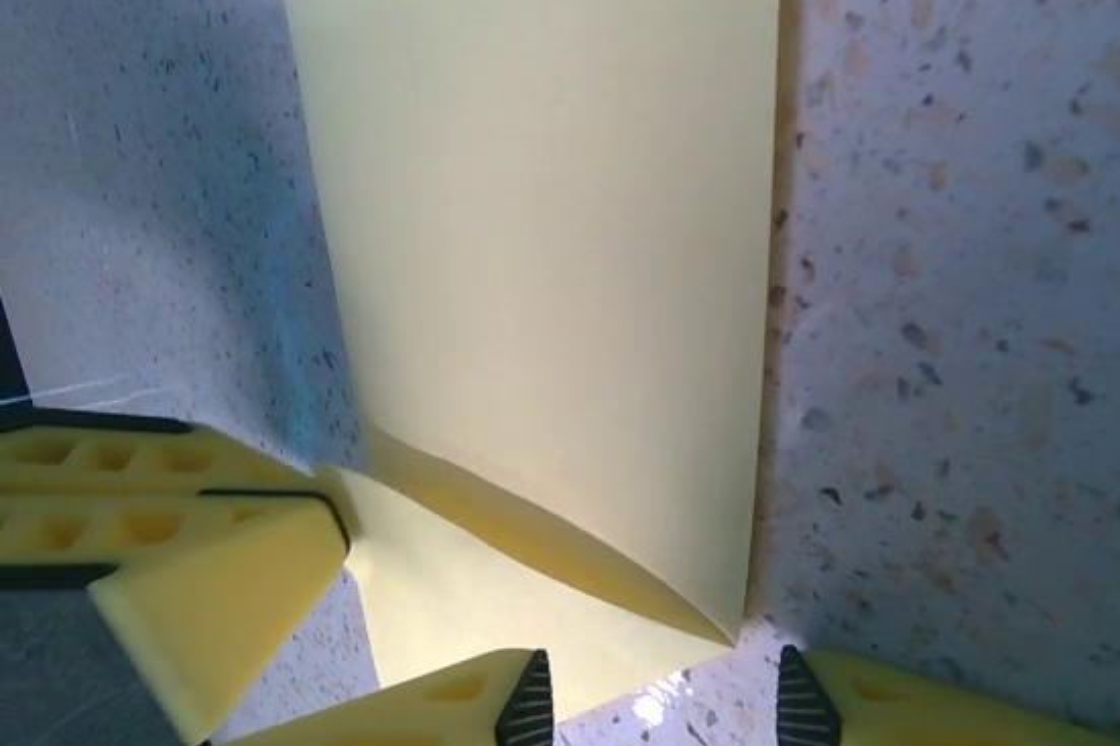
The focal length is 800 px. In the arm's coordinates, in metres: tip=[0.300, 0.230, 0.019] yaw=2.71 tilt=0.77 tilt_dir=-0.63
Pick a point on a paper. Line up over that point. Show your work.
Paper: pixel (539, 78)
Spot straight below the gripper: (732, 641)
Offset right in the image ~ -0.031 m
Offset up in the image ~ 0.068 m
Image right, in the arm's axes = (cos(yaw), sin(yaw)) = (cos(2.71), sin(2.71)) = (-0.908, 0.418)
Image up, in the arm's axes = (-sin(yaw), cos(yaw)) = (-0.418, -0.908)
Move = offset right * image right + offset up * image up = -0.031 * (-0.908, 0.418) + 0.068 * (-0.418, -0.908) = (0.000, -0.075) m
Target = tip + move = (0.300, 0.230) + (0.000, -0.075) = (0.300, 0.155) m
Length of the move = sqrt(0.000**2 + (-0.075)**2) = 0.075 m
Lined up to begin with (within 0.02 m)? 0.075 >= 0.02, so no
